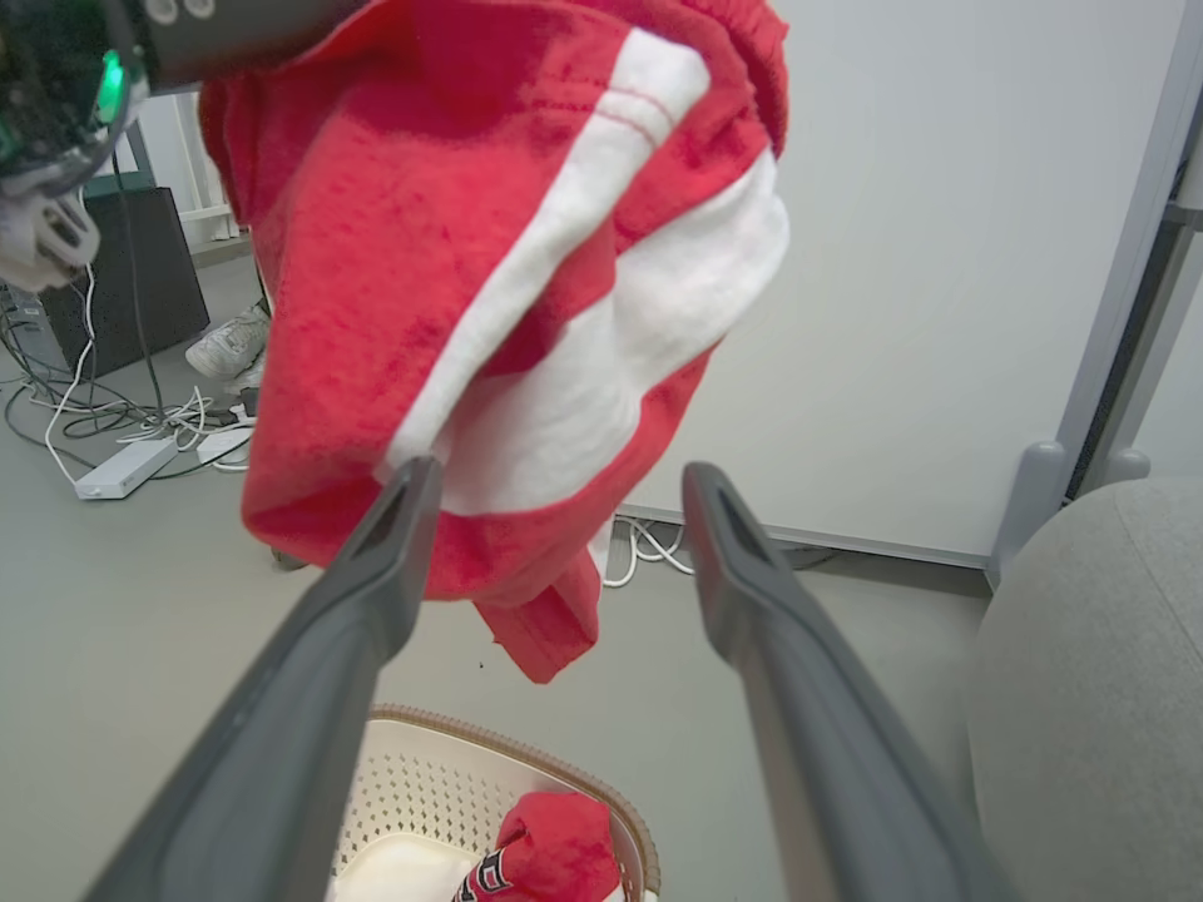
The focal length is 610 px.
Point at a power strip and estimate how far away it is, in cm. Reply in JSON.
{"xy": [139, 459], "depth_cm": 121.6}
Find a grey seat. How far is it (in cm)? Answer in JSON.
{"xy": [1169, 693], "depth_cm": 27.8}
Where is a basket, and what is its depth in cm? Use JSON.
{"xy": [446, 774], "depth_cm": 49.2}
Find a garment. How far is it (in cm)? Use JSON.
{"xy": [496, 164], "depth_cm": 10.0}
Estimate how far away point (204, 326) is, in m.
2.096
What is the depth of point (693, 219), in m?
0.118
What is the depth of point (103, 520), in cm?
105.2
